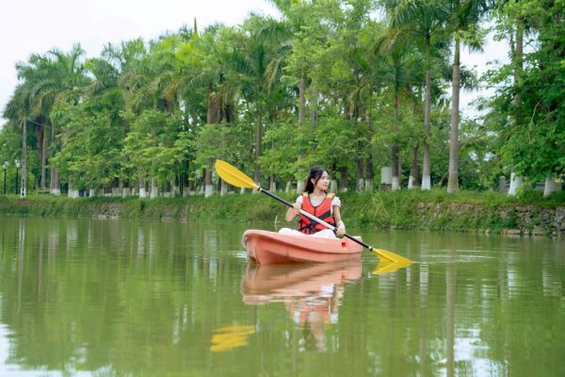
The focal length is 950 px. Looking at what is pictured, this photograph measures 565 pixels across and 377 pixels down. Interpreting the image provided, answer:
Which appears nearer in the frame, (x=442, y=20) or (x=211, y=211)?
(x=442, y=20)

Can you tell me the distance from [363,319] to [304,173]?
109ft

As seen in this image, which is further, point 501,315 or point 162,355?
point 501,315

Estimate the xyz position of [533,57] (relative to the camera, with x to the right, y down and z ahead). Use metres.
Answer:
(7.49, -3.89, 28.20)

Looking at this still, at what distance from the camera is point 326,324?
7949 millimetres

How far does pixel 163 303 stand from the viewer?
9.38 m

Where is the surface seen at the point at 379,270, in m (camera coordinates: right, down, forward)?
(1.52, 1.27, 14.74)

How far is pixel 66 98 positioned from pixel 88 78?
4.31 m

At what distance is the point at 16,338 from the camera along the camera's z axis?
7.04 metres

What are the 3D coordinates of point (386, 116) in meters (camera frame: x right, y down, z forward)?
(4.32, -2.99, 39.25)

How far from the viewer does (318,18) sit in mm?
41531

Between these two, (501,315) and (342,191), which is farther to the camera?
(342,191)

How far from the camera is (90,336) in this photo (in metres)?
7.19

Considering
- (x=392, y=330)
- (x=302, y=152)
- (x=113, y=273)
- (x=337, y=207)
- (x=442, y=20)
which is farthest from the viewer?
(x=302, y=152)

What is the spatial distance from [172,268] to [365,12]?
93.8 ft

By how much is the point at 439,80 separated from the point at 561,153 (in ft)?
60.0

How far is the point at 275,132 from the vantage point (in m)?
43.9

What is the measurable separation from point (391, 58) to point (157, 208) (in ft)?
66.4

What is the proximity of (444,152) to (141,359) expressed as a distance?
42.3 meters

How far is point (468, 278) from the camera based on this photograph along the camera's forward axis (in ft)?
43.2

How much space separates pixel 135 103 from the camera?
58.9 metres

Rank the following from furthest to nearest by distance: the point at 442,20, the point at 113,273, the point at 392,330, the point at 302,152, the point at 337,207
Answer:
the point at 302,152, the point at 442,20, the point at 337,207, the point at 113,273, the point at 392,330

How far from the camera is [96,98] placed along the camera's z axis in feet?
214
